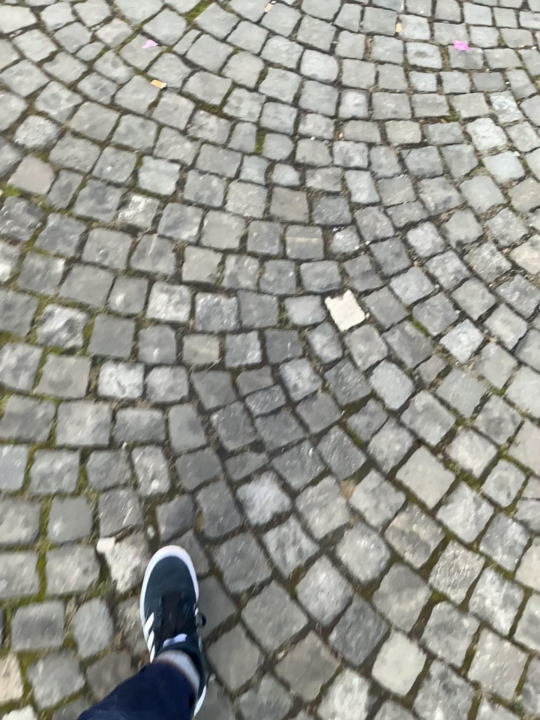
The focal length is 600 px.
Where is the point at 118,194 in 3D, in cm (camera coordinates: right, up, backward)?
(-35, 37, -138)

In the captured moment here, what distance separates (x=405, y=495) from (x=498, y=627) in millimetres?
310

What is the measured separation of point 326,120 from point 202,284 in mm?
579

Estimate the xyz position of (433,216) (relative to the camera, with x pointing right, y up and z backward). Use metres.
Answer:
(0.41, 0.34, -1.51)

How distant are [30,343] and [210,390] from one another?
1.26ft

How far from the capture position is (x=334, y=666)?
1123 mm

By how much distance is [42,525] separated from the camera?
1.13 m

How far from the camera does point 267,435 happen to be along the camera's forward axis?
4.11 ft

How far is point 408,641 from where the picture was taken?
1160mm

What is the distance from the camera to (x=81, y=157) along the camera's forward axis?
140 cm

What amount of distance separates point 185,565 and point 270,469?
250 millimetres

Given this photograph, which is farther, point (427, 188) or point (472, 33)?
point (472, 33)

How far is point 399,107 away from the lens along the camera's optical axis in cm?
160

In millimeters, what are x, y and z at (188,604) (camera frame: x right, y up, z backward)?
(-141, -441, -1045)

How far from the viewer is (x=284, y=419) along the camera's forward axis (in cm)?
127

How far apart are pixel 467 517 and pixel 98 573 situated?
750 mm

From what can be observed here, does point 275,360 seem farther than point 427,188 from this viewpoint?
No

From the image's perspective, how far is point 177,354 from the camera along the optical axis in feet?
4.18

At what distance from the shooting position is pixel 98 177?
4.57 feet

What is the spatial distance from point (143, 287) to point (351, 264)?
49 cm

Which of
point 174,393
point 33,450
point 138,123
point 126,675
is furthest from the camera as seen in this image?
point 138,123

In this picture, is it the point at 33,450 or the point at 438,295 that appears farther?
the point at 438,295

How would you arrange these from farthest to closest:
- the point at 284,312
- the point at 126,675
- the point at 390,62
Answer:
the point at 390,62
the point at 284,312
the point at 126,675
